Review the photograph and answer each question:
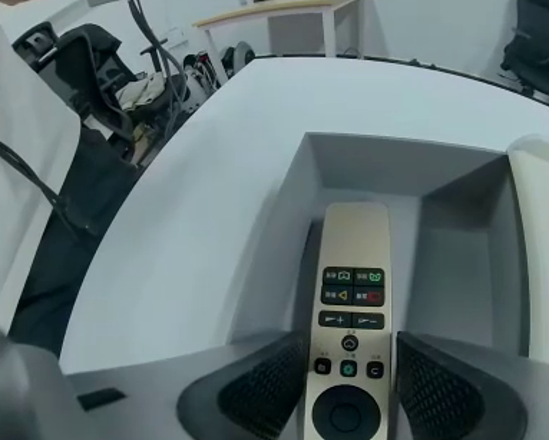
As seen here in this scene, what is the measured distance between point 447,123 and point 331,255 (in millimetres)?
211

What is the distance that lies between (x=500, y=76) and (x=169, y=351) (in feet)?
9.189

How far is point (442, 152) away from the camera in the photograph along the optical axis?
10.1 centimetres

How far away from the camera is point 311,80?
281 millimetres

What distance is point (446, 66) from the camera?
1.430 metres

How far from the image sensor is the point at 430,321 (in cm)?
10.0

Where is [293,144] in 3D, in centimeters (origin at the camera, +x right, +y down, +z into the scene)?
(1.7, -7.8, 21.9)

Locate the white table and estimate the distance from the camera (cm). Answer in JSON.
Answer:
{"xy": [207, 165], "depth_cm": 24.1}

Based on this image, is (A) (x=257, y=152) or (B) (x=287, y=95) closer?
(A) (x=257, y=152)

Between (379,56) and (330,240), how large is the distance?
256.1cm

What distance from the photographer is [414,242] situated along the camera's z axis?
0.422 feet

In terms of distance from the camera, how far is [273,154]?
0.219m

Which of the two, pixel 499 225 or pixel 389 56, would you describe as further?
pixel 389 56

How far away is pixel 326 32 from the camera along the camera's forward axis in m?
1.060

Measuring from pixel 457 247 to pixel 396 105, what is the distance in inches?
7.33

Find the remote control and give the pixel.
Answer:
(349, 344)

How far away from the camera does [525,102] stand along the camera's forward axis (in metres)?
0.161

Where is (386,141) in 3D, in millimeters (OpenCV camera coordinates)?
(64, -49, 114)

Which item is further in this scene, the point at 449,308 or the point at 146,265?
the point at 146,265
